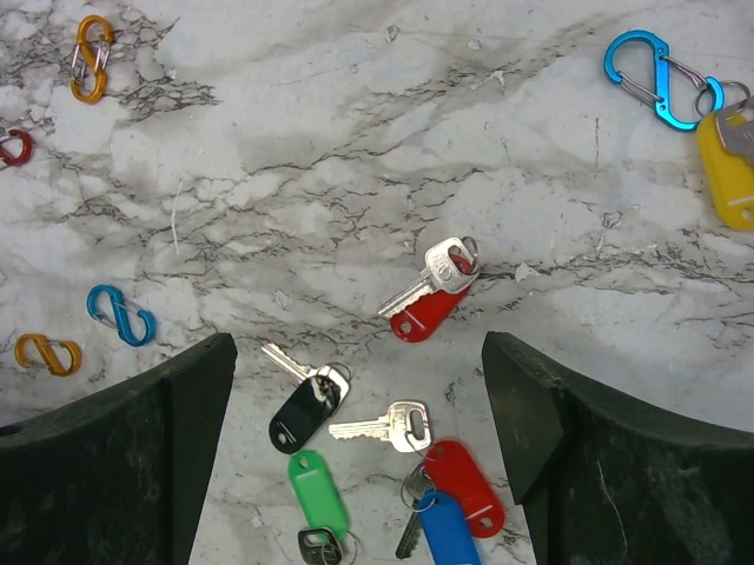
> From the camera's view, is the claim 'the blue clip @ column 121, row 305 is not left of the black-tagged key @ column 312, row 403' mistaken?
yes
> If I want a cropped picture showing the blue clip without the yellow-tagged key @ column 728, row 170, should I cut from the right or left side?
right
> Assuming the yellow-tagged key @ column 728, row 170 and the blue clip were identical in real size, which would cover fewer pixels, the yellow-tagged key @ column 728, row 170 or the blue clip?
the blue clip
> Under the rule 'ignore the yellow-tagged key @ column 728, row 170 unless it is the nearer of it and the blue clip to the lens', is the yellow-tagged key @ column 728, row 170 ignored?
no
> Cutting the print down the middle and keeping only the left piece, would you still have most of the yellow-tagged key @ column 728, row 170?
no
> Trimming the picture from its left side, which would disappear sooner: the red-tagged key @ column 451, row 467 or the black-tagged key @ column 312, row 403?
the black-tagged key
